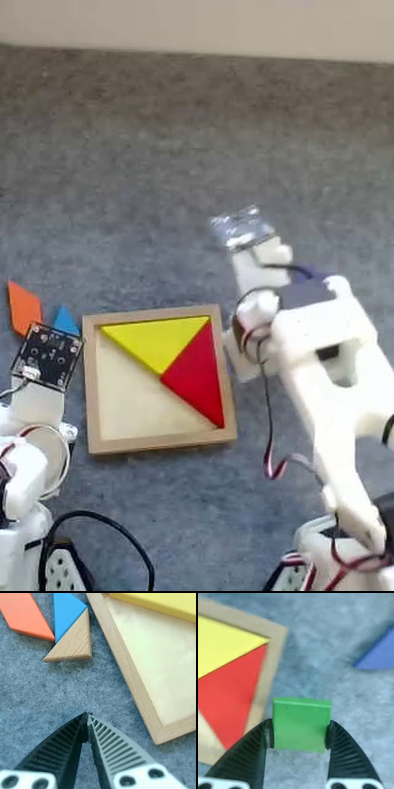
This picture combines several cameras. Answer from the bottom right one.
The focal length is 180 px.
The physical width of the green square at x=301, y=720 comes out to 0.03 meters.
From the tray at x=277, y=637 to the green square at x=301, y=720 it is 0.06 meters.
